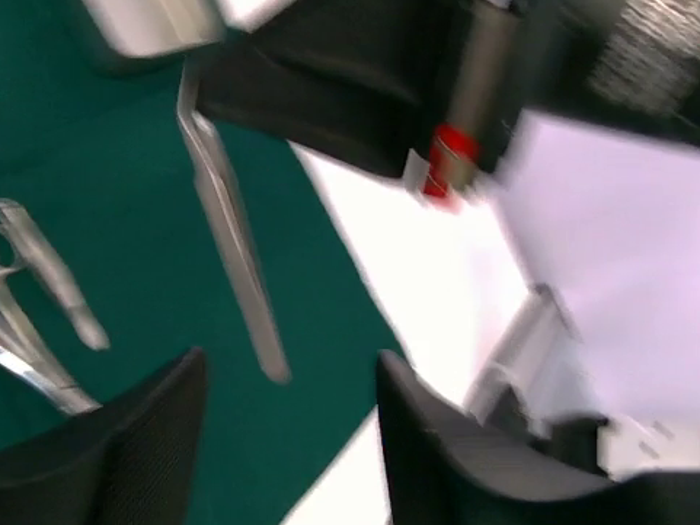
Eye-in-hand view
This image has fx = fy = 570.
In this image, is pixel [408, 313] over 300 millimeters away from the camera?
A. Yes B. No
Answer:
A.
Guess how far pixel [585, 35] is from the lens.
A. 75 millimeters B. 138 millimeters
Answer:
B.
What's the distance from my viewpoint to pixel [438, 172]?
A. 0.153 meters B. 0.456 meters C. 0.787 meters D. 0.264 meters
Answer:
A.
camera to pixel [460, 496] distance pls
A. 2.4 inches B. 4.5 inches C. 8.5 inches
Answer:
A.
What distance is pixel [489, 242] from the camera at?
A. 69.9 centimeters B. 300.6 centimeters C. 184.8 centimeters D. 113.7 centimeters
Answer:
A.
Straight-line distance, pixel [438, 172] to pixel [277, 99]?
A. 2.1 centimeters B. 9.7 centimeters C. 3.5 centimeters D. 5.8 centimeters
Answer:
D.
